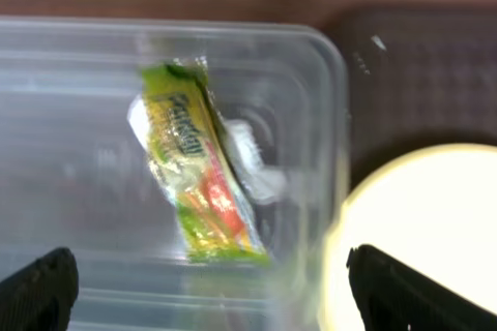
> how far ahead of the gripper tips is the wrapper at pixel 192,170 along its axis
3.8 in
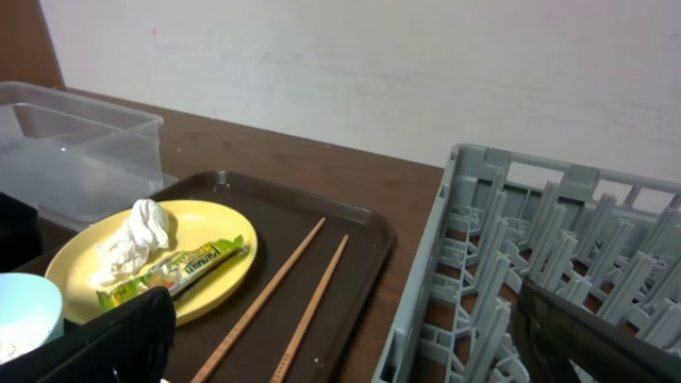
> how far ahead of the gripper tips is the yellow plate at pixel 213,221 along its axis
11.1 in
